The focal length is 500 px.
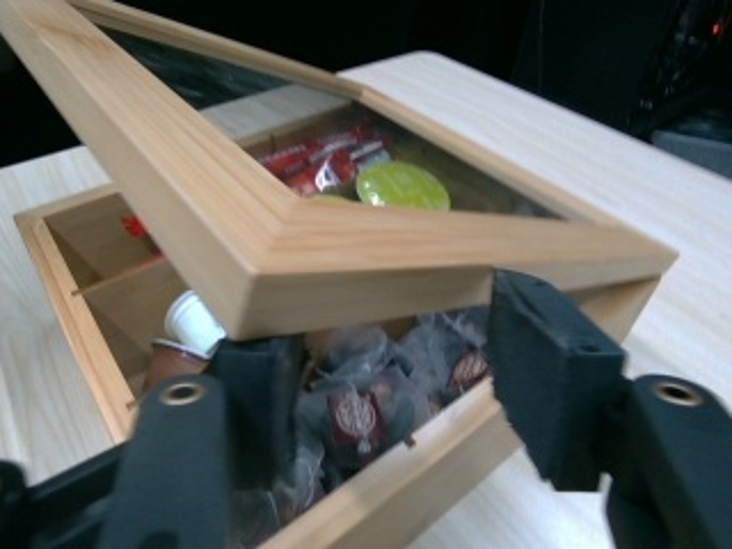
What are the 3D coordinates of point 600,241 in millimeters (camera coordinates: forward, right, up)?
(187, 87, 12)

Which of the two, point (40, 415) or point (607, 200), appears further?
point (607, 200)

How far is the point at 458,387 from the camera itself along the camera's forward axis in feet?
0.684

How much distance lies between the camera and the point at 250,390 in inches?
2.81

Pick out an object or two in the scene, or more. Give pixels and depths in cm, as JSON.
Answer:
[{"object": "small white-topped capsule", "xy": [191, 323], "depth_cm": 23.4}]

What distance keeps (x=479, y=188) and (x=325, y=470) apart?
0.175 metres

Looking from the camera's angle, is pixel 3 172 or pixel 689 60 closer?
pixel 3 172

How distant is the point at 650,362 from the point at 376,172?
0.633 feet

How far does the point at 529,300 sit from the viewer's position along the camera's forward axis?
3.30 inches

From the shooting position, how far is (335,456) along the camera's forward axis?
0.185 metres

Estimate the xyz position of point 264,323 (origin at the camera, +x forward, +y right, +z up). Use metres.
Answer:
(0.076, -0.016, -0.008)

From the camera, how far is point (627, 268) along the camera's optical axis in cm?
19.5

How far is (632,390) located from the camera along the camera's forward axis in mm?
66

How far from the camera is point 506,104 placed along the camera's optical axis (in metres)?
0.535

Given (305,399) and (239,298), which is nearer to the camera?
(239,298)

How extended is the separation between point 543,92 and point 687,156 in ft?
1.790

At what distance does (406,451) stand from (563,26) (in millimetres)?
1759

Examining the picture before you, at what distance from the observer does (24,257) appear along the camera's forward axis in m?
0.337
